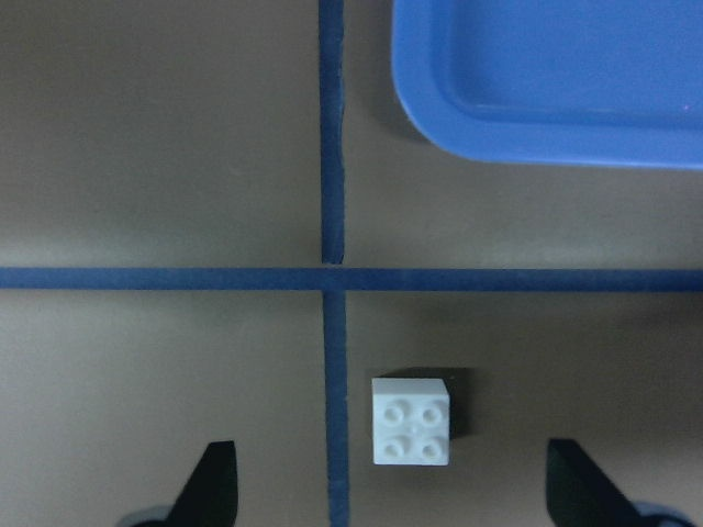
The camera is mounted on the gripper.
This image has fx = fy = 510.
The range from the camera to pixel (x=174, y=171) is 0.223 m.
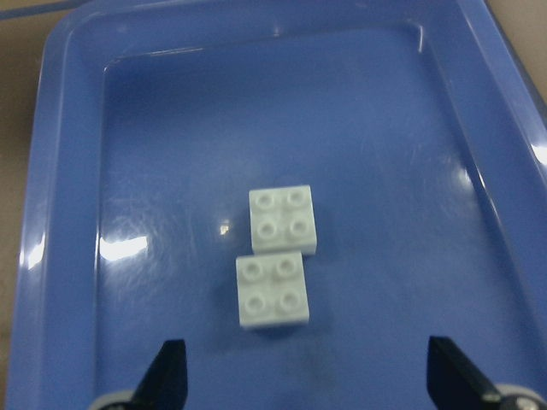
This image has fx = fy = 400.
The range from the camera to pixel (x=438, y=380) is 0.135 m.
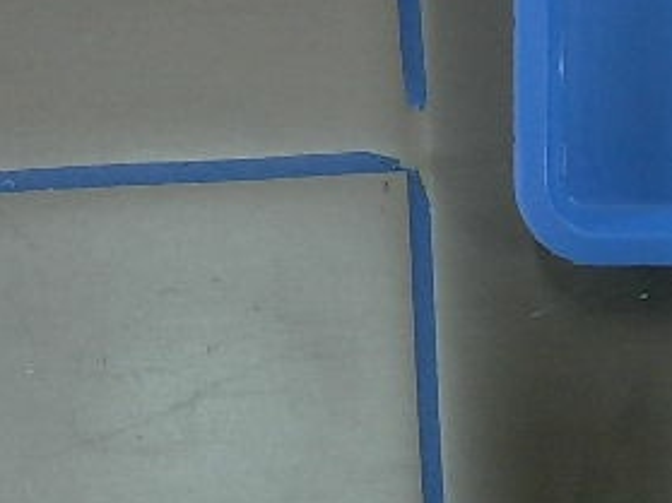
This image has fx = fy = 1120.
The range from the camera to pixel (x=343, y=352) is 0.526 m.
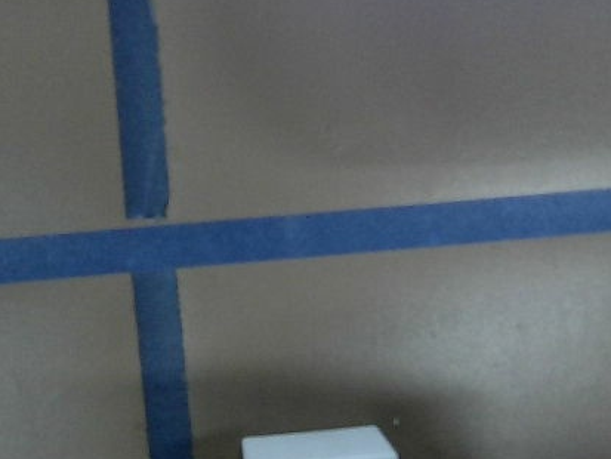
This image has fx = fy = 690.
The range from the camera to pixel (x=312, y=178) is 0.163 m.
